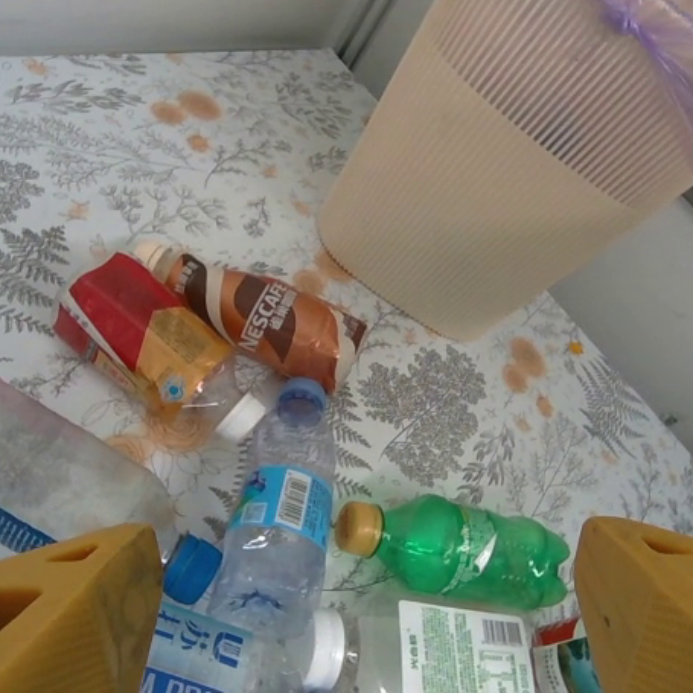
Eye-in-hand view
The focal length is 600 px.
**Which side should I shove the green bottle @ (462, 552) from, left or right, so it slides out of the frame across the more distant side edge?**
Right.

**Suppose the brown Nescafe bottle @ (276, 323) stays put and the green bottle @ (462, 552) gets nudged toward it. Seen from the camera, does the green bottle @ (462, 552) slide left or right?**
Left.

